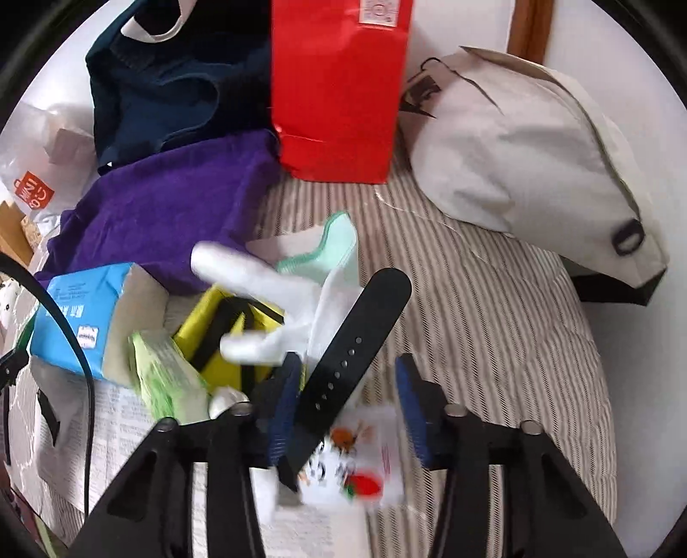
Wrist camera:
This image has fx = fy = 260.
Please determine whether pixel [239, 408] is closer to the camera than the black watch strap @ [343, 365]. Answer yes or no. Yes.
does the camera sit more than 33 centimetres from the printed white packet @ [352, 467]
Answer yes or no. No.
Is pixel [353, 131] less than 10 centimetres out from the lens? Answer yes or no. No.
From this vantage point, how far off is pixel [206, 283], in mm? Roughly 180 millimetres from the viewpoint.
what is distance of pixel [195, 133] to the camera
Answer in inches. I'd estimate 9.7 inches.
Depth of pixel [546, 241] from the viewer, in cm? Pixel [546, 241] sits about 17.1 centimetres away.
